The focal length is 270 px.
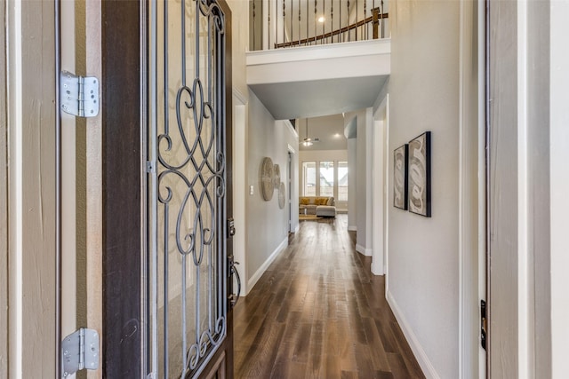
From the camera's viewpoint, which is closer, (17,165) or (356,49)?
(17,165)

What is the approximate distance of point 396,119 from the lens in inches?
100

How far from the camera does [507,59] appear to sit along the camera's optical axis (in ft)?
1.74

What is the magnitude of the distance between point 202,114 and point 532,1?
3.53 ft

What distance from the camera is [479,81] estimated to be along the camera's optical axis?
27.0 inches

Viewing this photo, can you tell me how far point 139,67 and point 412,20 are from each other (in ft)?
7.20

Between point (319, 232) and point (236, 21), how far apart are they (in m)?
5.53

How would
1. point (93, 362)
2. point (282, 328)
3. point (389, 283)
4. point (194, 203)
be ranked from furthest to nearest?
point (389, 283)
point (282, 328)
point (194, 203)
point (93, 362)

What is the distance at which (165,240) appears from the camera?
39.8 inches

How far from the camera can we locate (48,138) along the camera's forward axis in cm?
56

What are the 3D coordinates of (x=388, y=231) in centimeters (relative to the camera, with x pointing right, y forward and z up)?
(115, 294, -46)

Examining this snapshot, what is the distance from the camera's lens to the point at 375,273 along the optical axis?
3816 millimetres

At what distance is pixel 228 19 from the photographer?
4.52 feet

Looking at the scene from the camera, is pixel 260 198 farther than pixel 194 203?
Yes

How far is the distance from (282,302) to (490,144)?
276 centimetres

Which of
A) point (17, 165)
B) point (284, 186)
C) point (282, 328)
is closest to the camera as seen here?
point (17, 165)

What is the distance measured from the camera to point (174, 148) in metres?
1.07

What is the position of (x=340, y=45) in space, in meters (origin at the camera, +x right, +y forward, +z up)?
(0.63, 2.96, 1.60)

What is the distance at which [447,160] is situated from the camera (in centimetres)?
156

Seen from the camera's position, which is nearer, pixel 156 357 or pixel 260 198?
pixel 156 357

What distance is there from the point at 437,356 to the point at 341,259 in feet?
9.61

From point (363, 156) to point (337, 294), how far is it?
8.96ft

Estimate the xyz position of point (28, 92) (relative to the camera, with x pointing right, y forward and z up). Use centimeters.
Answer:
(-50, 51, 19)
